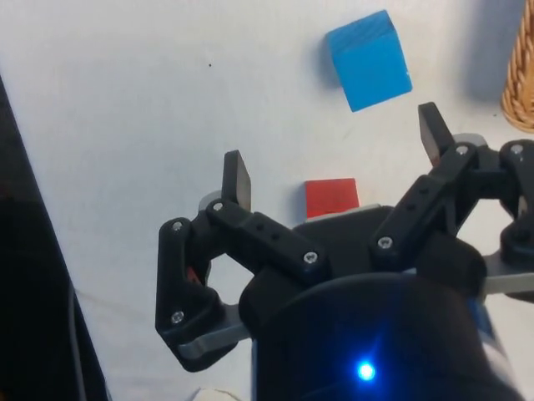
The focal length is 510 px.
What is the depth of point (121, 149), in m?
0.49
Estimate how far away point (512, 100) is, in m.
0.38
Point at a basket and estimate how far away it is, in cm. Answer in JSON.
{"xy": [519, 79], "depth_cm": 37.2}
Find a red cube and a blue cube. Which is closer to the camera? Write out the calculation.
Red cube: at (331, 200), depth ≈ 47.9 cm
Blue cube: at (369, 58), depth ≈ 37.3 cm
Comparison: 37.3 < 47.9
Closer: blue cube
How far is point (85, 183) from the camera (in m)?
0.52
